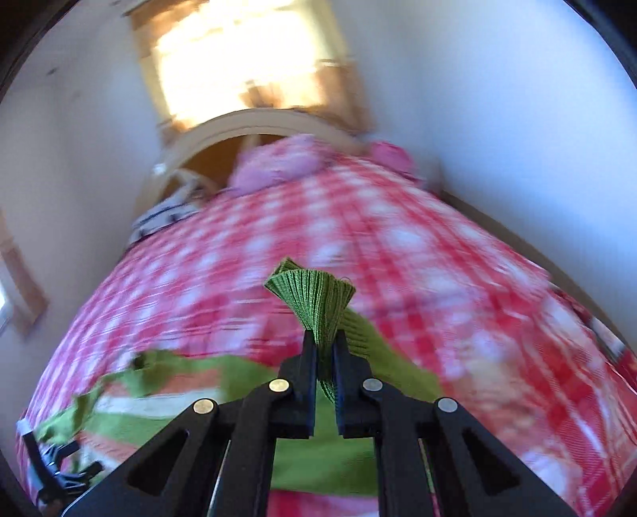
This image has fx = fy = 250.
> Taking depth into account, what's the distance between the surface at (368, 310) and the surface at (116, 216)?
Around 87.4 inches
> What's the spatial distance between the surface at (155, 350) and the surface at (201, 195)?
Around 54.4 inches
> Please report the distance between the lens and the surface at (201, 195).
Around 57.2 inches
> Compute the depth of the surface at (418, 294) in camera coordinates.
Around 12.8 inches
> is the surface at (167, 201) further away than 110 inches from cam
Nope
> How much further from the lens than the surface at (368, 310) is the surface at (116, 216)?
Around 46.1 inches
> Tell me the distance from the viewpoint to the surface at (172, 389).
Around 11.3 inches
